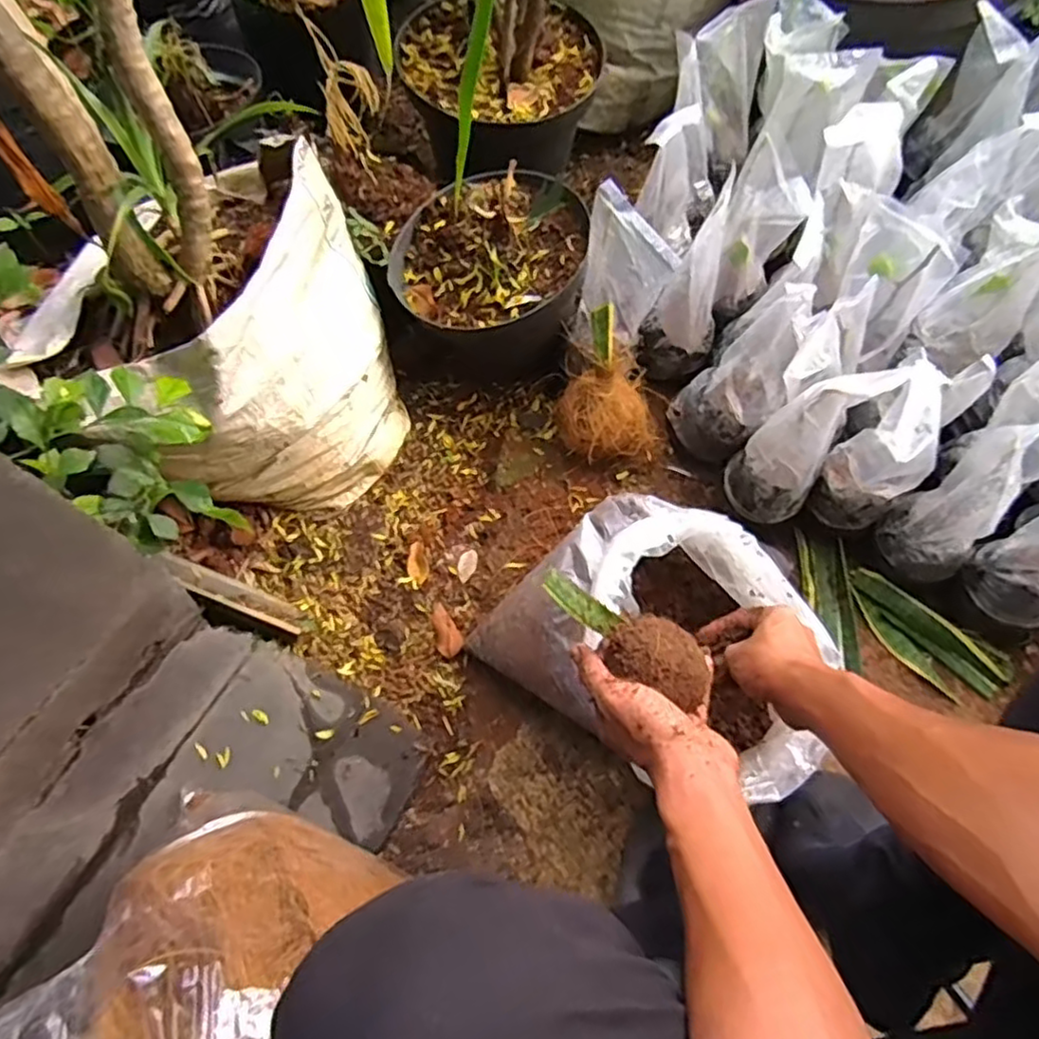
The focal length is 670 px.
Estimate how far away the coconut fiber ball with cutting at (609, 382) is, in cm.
75.6
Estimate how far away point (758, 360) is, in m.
0.668
